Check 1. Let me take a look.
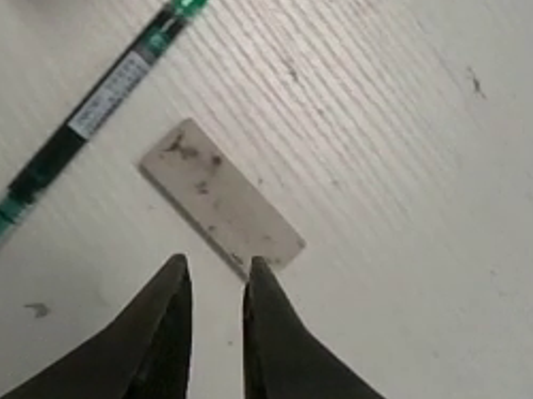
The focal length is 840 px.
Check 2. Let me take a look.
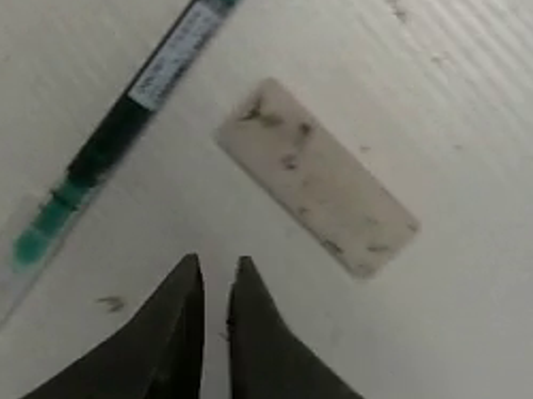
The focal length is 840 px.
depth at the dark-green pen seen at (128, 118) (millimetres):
216
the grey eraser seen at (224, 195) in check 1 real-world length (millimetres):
54
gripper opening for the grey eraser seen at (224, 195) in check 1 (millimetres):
22
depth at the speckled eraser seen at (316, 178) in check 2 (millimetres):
216
